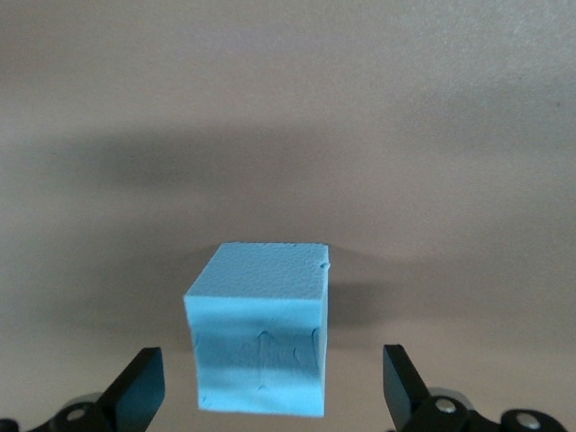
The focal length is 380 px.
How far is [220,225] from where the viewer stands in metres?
0.203

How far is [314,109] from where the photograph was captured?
6.98 inches

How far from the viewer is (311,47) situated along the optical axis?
0.169 m

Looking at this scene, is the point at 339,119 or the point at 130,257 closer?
the point at 339,119

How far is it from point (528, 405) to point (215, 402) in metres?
0.183

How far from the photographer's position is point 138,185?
0.661ft

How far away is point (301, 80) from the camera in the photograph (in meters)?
0.174

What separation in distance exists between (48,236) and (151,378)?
0.128 meters

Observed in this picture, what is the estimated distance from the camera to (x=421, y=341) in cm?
20.9

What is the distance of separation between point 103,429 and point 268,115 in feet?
0.455

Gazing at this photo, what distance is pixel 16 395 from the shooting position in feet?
0.862

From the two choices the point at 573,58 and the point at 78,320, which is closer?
the point at 573,58

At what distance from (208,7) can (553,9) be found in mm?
147

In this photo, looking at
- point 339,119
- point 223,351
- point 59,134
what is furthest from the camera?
point 59,134

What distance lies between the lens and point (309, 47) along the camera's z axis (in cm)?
16.9

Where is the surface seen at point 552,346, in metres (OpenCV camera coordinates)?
(0.145, 0.072, 0.199)

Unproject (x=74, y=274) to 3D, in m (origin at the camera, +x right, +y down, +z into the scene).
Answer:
(-0.127, 0.035, 0.224)
